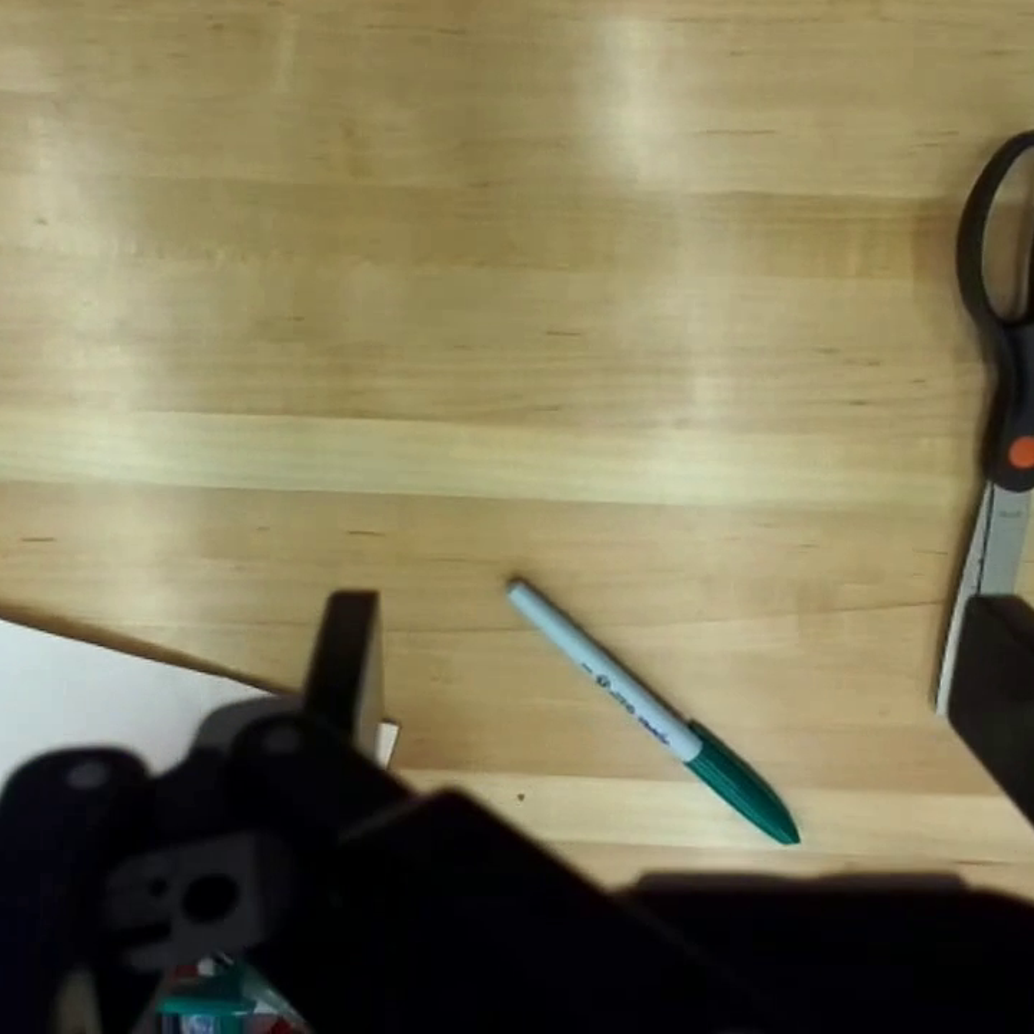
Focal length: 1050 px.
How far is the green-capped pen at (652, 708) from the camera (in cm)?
39.3
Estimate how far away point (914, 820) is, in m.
0.395
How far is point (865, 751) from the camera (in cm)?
38.9
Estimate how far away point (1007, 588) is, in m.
0.367
